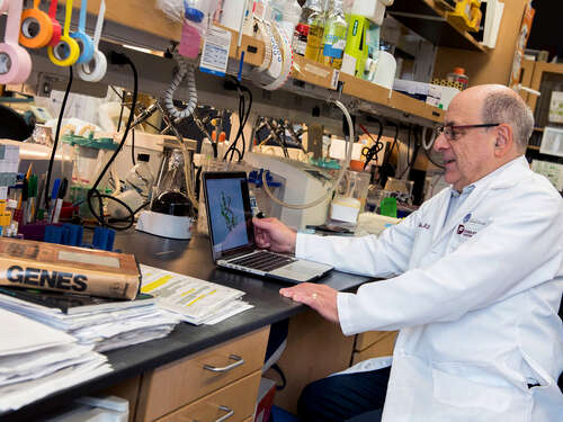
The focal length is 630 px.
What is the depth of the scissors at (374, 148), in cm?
376.6
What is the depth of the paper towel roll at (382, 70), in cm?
275.6
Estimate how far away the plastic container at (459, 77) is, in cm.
368.9
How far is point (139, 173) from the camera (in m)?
2.348
